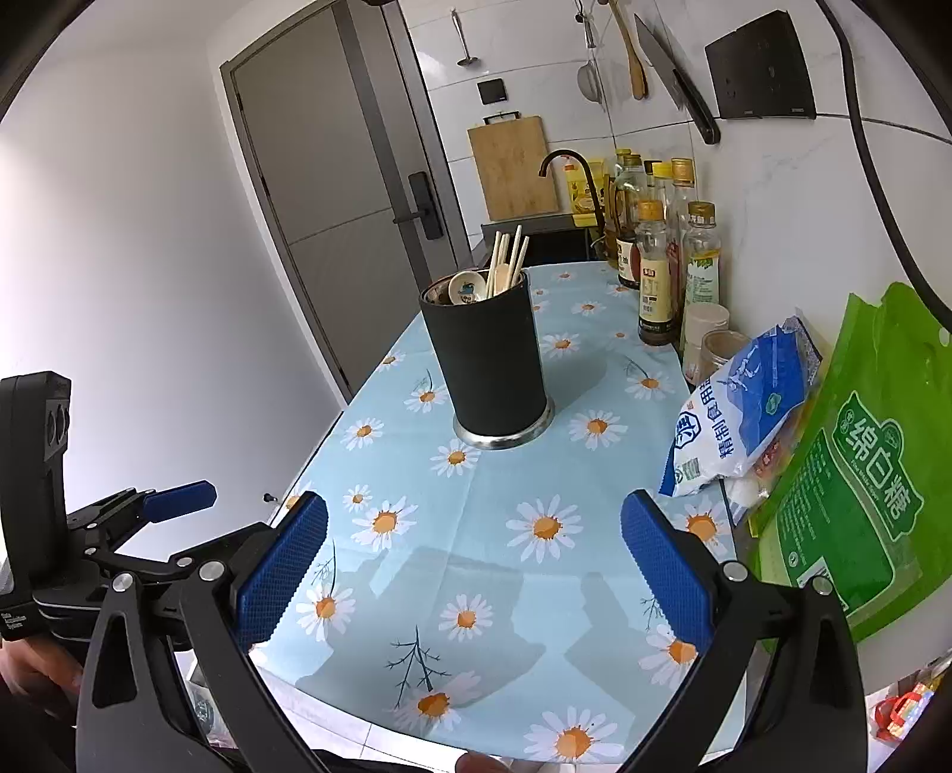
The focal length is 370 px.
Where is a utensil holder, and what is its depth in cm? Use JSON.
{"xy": [484, 345], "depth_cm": 32.4}
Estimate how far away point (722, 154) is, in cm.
27.3
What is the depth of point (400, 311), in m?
1.603
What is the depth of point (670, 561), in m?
0.075
